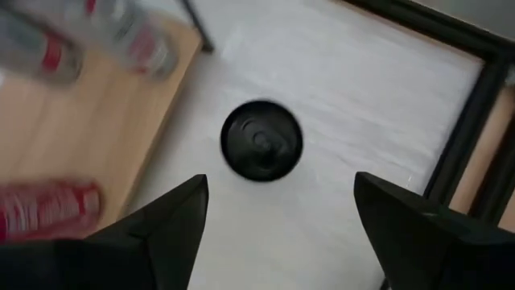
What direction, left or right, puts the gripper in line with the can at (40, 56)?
Confirmed: left.
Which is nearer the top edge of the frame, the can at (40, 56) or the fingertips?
The can at (40, 56) is closer to the top edge than the fingertips.
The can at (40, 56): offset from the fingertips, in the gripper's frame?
Go 21.4 centimeters to the left, 4.8 centimeters up and 16.1 centimeters forward.
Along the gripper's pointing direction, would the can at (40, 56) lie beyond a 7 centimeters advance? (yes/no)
Yes
